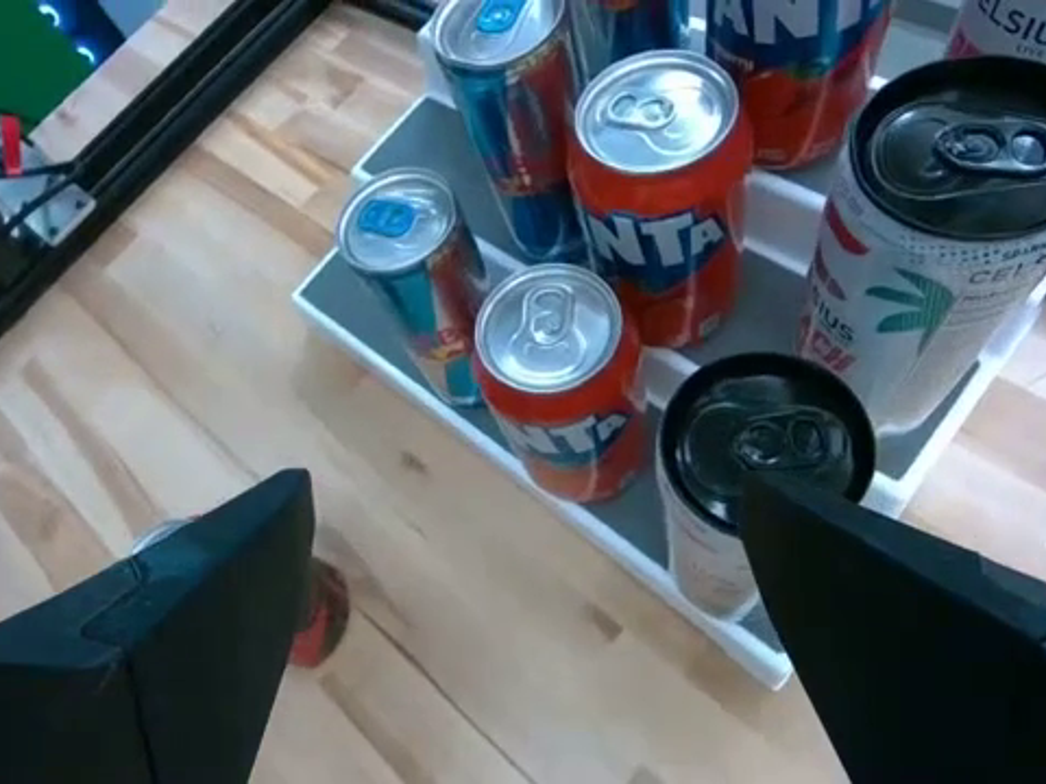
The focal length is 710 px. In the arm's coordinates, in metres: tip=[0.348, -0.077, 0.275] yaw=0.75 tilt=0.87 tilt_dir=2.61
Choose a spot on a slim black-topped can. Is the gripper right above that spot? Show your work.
Slim black-topped can: at (763, 445)
Spot straight below the gripper: (686, 670)
Offset right in the image ~ 0.038 m
Offset up in the image ~ 0.040 m
Image right, in the arm's axes = (cos(yaw), sin(yaw)) = (cos(0.75), sin(0.75)) = (0.732, 0.682)
Image up, in the arm's axes = (-sin(yaw), cos(yaw)) = (-0.682, 0.732)
Move = offset right * image right + offset up * image up = 0.038 * (0.732, 0.682) + 0.040 * (-0.682, 0.732) = (0.001, 0.055) m
Goal = tip + move = (0.348, -0.077) + (0.001, 0.055) = (0.349, -0.022) m
Length of the move = sqrt(0.001**2 + 0.055**2) = 0.055 m
Lined up (within 0.02 m)? 0.055 >= 0.02, so no
